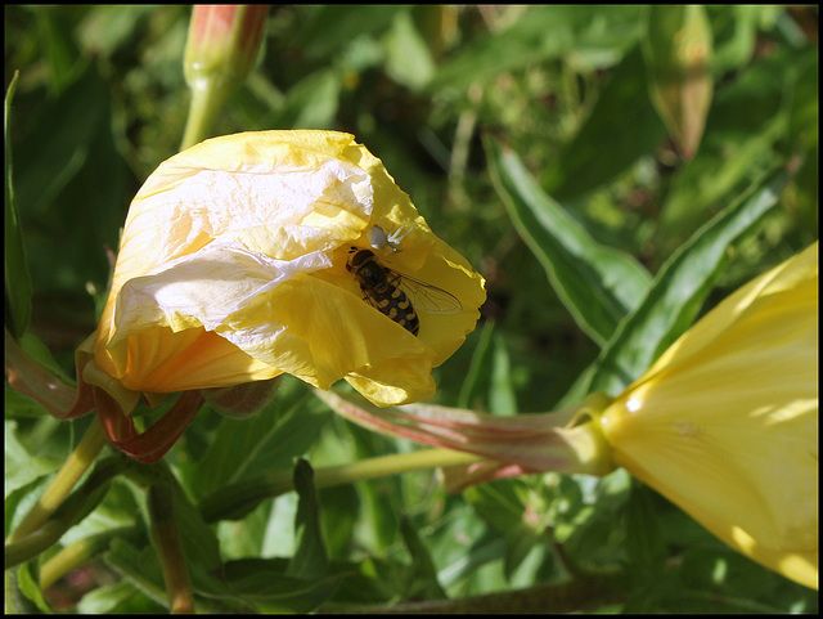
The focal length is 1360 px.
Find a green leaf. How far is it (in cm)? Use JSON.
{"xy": [680, 290], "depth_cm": 17.6}
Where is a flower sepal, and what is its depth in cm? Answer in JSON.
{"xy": [493, 436], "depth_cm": 16.0}
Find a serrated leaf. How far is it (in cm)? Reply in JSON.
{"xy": [307, 528], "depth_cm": 15.3}
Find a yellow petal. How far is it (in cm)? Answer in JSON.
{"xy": [273, 270], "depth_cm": 12.4}
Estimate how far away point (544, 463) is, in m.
0.16
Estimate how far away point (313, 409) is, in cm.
17.7
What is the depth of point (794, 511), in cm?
15.3
